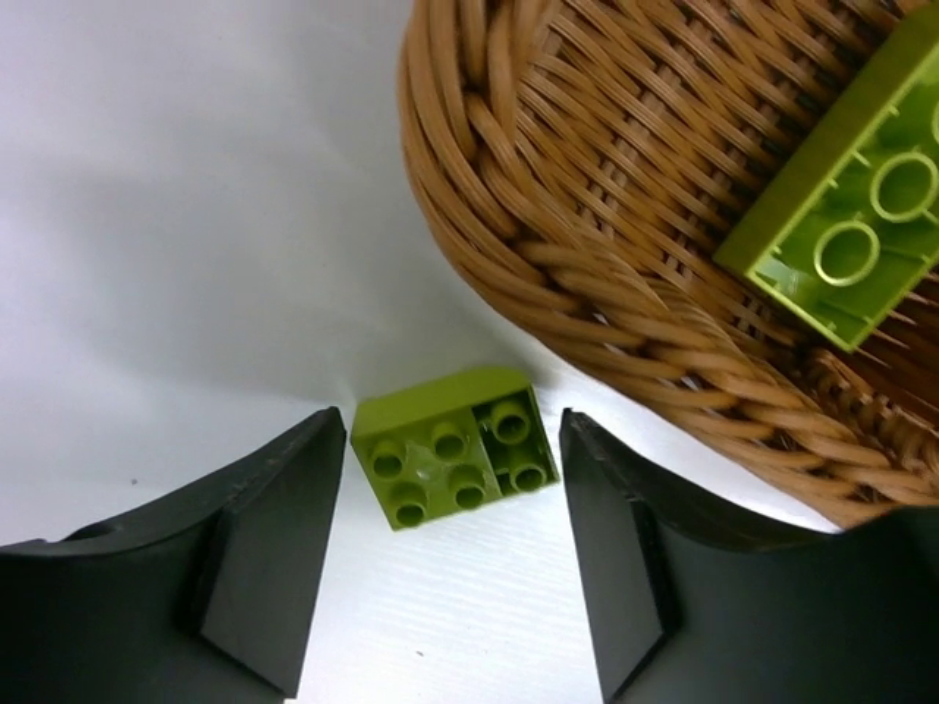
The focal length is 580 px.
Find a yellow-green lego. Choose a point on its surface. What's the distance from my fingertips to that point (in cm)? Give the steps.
Where the fingertips would meet: at (448, 424), depth ≈ 14.9 cm
Yellow-green lego: at (455, 443), depth ≈ 14.6 cm
Forward = object depth − fingertip depth = 14.6 − 14.9 = -0.3 cm
Right of the fingertips ≈ 0.2 cm
Down from the fingertips ≈ 0.4 cm
Distance = √(forward² + right² + down²) = √((-0.3)² + 0.2² + 0.4²) = 0.5 cm
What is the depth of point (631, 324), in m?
0.092
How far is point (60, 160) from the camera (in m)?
0.129
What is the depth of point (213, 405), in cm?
15.6
